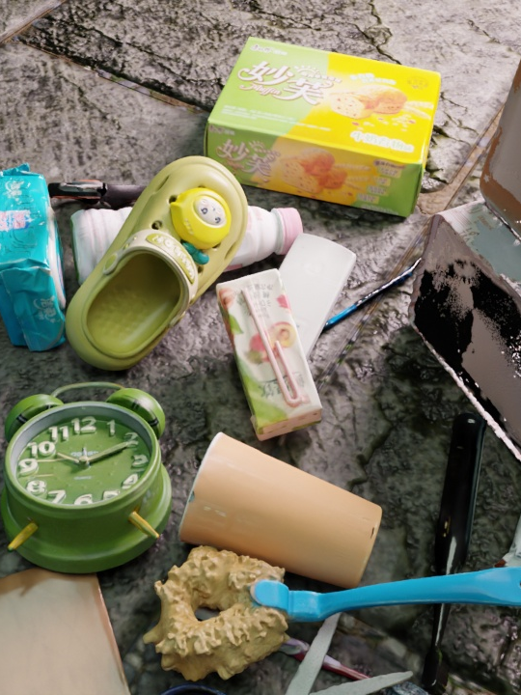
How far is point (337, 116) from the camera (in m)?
0.85
